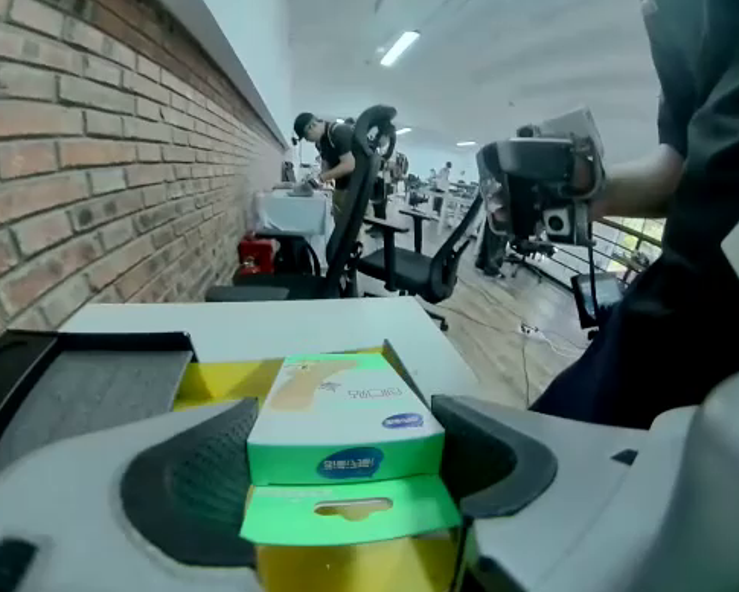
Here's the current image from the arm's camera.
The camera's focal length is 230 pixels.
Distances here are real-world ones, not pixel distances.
Between pixel (278, 296) and pixel (523, 362), how far is it?
approx. 176 centimeters
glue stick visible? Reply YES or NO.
NO
